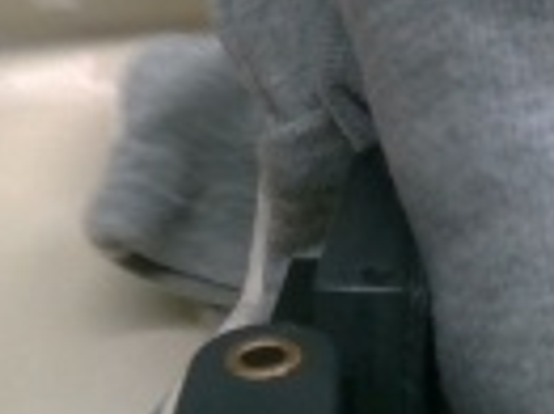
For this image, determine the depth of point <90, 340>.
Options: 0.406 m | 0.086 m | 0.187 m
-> 0.187 m
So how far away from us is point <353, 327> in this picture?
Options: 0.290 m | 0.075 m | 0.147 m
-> 0.075 m
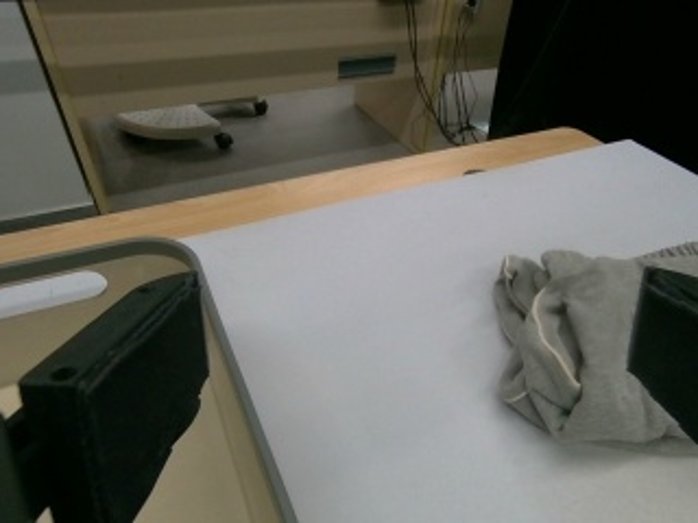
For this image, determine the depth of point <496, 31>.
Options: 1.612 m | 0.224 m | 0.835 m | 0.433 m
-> 1.612 m
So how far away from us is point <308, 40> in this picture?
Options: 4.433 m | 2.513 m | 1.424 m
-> 1.424 m
